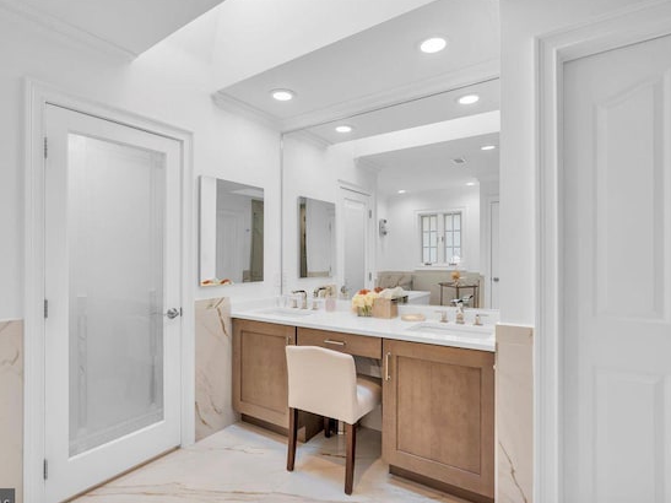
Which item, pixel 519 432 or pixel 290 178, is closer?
pixel 519 432

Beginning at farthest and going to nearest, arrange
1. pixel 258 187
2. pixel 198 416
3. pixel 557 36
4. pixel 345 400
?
pixel 258 187, pixel 198 416, pixel 345 400, pixel 557 36

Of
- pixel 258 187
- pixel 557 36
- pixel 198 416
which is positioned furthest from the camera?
pixel 258 187

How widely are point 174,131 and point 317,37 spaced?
1.06 meters

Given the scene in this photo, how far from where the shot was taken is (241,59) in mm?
2432

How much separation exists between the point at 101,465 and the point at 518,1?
299cm

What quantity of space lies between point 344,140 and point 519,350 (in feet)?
6.52

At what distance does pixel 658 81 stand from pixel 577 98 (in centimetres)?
25

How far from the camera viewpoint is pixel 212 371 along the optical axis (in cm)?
261

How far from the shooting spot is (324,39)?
2.02 metres

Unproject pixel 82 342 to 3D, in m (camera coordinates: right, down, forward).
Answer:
(-1.34, 0.48, 1.96)

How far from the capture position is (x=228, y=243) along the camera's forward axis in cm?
272

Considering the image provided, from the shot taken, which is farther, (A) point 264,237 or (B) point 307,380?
(A) point 264,237

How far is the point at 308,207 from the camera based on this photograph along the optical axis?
10.4 ft

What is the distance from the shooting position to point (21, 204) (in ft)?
5.61

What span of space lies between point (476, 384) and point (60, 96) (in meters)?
2.45

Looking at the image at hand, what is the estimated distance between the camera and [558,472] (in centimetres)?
153

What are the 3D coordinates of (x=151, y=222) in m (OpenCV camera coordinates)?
(-1.12, -0.17, 2.27)

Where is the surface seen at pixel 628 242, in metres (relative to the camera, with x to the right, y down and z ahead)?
(1.11, -0.03, 1.48)

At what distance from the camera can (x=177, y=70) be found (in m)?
2.40

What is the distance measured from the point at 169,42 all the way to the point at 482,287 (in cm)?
245

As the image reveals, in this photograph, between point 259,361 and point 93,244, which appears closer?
point 93,244

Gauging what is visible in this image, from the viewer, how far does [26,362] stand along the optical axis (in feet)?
5.60
